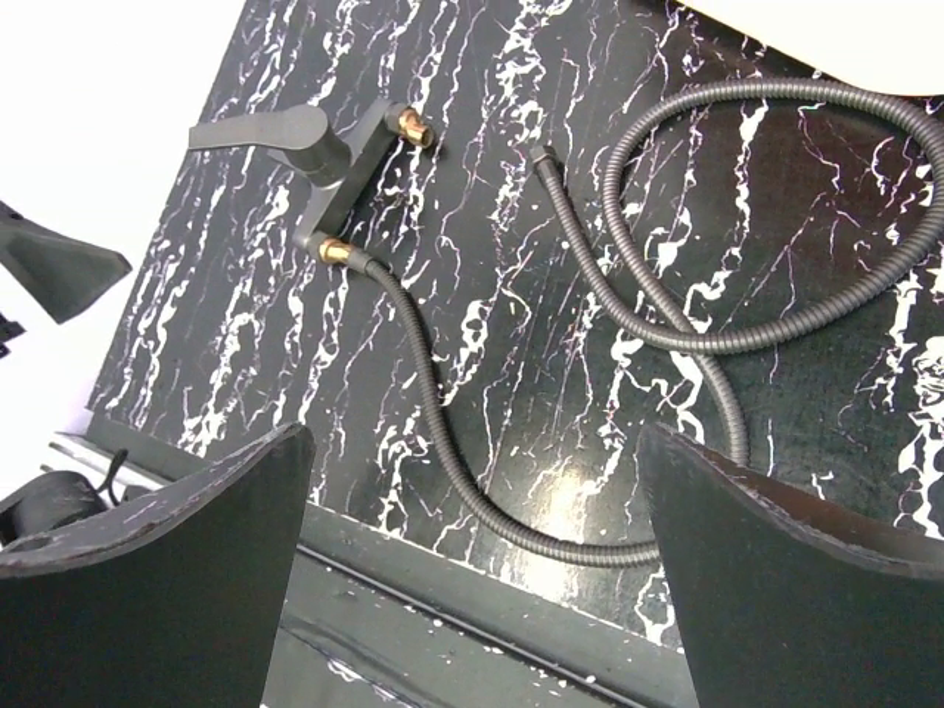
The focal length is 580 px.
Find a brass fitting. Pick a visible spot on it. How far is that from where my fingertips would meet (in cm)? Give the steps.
Where the fingertips would meet: at (470, 435), depth ≈ 14.9 cm
Brass fitting: at (410, 126), depth ≈ 54.5 cm
Forward = object depth - fingertip depth = 54.5 - 14.9 = 39.6 cm
Right of the fingertips ≈ -6.2 cm
Down from the fingertips ≈ -24.1 cm
Straight-line distance = √(forward² + right² + down²) = √(39.6² + (-6.2)² + (-24.1)²) = 46.8 cm
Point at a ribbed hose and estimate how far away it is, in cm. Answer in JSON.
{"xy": [637, 553], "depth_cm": 36.0}
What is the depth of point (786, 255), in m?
0.37
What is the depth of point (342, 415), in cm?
51.9
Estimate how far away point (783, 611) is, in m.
0.08
